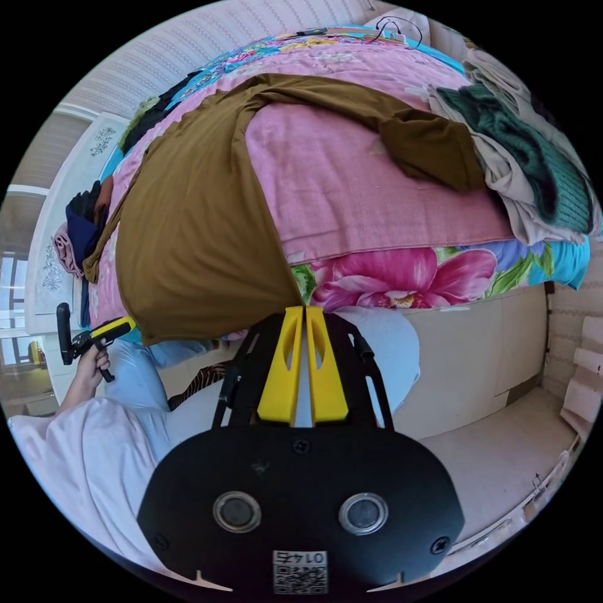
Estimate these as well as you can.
- Of the spot at pixel (247, 380) and the spot at pixel (300, 255), which sits deeper in the scene?
- The spot at pixel (300, 255).
- Order the spot at pixel (446, 300) and the quilt seen at (377, 194) by distance to the camera: which is closest?
- The quilt seen at (377, 194).
- How far back is the spot at pixel (301, 153) relative to the spot at pixel (385, 161), as seen by the camera? No need to be exact.
- 2 centimetres.
